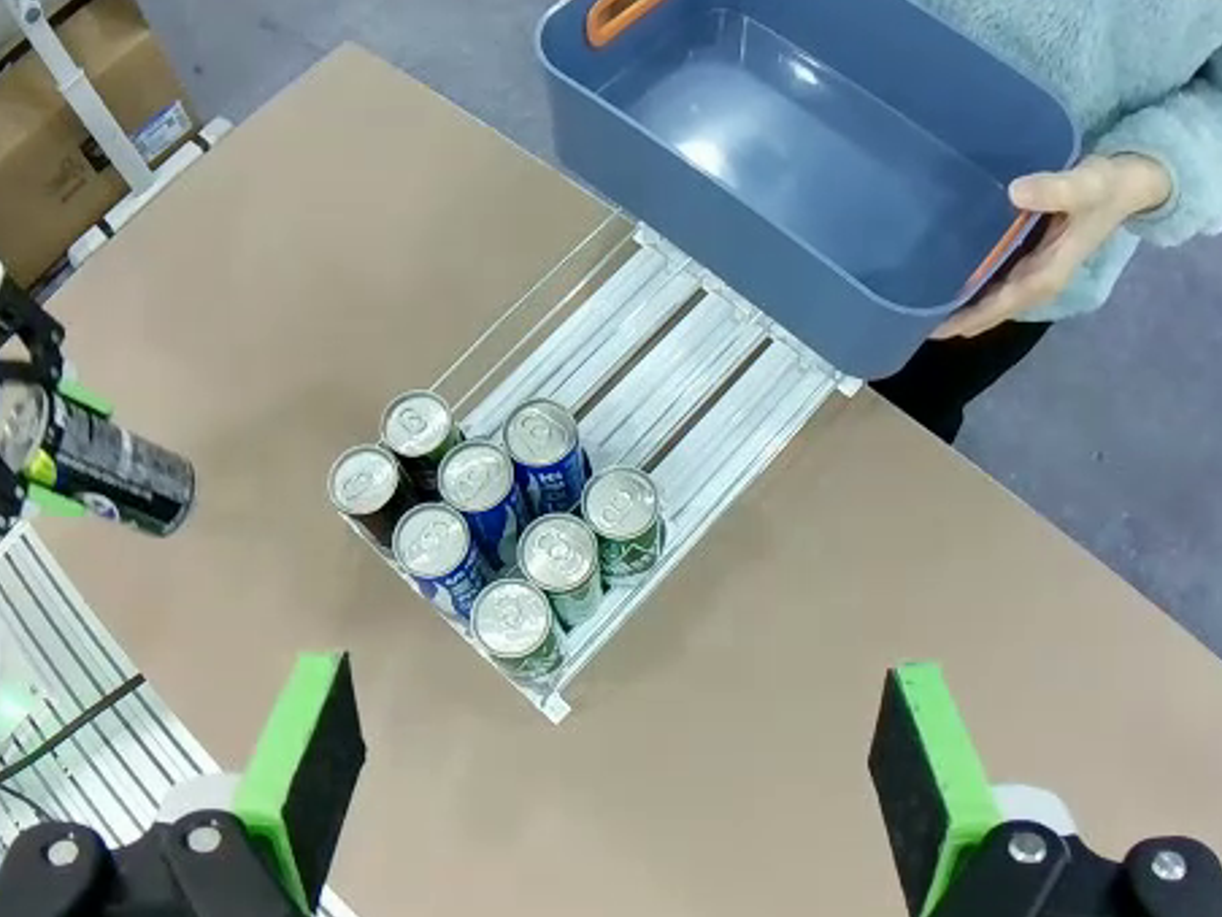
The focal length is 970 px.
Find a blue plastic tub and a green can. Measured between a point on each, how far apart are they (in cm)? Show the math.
Blue plastic tub: pixel (755, 101), depth ≈ 66.7 cm
Green can: pixel (623, 509), depth ≈ 63.0 cm
Difference in the image plane ≈ 30.1 cm
Depth difference = 66.7 − 63.0 = 3.7 cm
Distance = √(difference in the image plane² + depth difference²) = √(30.1² + 3.7²) = 30.3 cm
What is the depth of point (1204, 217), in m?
0.56
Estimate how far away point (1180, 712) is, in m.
0.68
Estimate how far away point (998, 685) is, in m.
0.70
